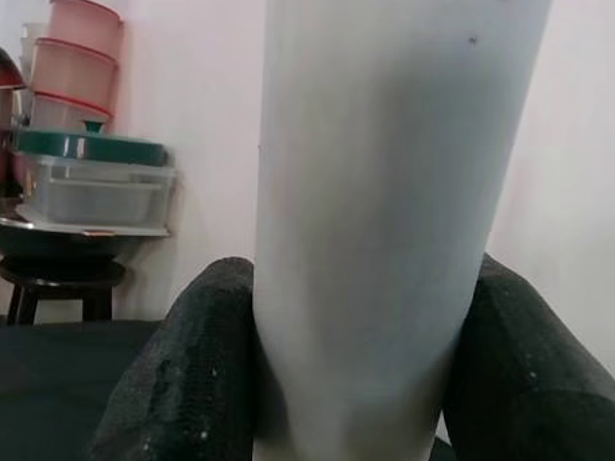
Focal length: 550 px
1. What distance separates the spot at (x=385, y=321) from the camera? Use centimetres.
6.6 cm.
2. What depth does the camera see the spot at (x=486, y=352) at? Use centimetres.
7.0 cm.
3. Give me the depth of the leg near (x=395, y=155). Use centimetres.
5.8 cm.
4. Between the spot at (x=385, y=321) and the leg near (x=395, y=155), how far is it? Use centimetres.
2.0 cm.
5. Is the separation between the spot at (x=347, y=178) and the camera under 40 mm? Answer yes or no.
No.
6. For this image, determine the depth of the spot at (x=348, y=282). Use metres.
0.063 m.
